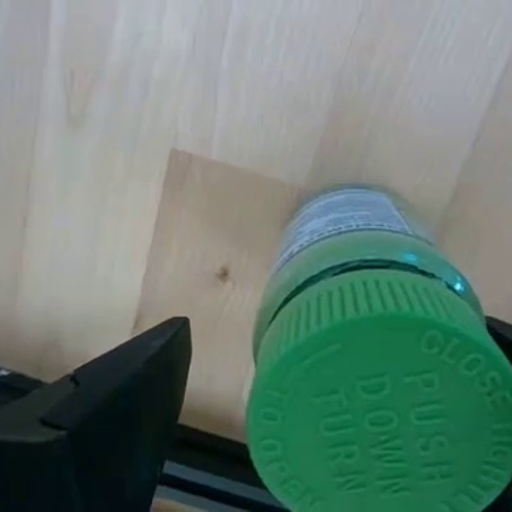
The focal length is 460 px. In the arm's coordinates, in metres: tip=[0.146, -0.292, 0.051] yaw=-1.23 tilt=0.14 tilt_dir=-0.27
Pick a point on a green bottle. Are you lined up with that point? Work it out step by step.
Green bottle: pixel (386, 413)
Going straight down, the gripper lands at: (323, 340)
Gap right in the picture ≈ 0.003 m
Gap up in the picture ≈ 0.004 m
Picture right, in the arm's axes = (cos(yaw), sin(yaw)) = (cos(-1.23), sin(-1.23)) = (0.334, -0.942)
Picture up, in the arm's axes = (-sin(yaw), cos(yaw)) = (0.942, 0.334)
Move = gap right · picture right + gap up · picture up = 0.003 · (0.334, -0.942) + 0.004 · (0.942, 0.334) = (0.005, -0.001) m
Target = tip + move = (0.146, -0.292) + (0.005, -0.001) = (0.151, -0.293) m
Length of the move = √(0.005² + (-0.001)²) = 0.005 m
Lined up (within 0.02 m)? 0.005 < 0.02, so yes
